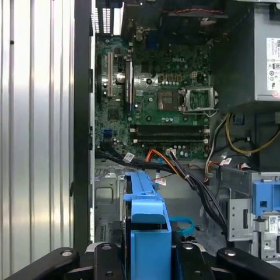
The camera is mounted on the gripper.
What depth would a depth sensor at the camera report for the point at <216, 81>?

466 mm.

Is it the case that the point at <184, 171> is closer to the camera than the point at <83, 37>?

No.

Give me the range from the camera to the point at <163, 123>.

471 mm.

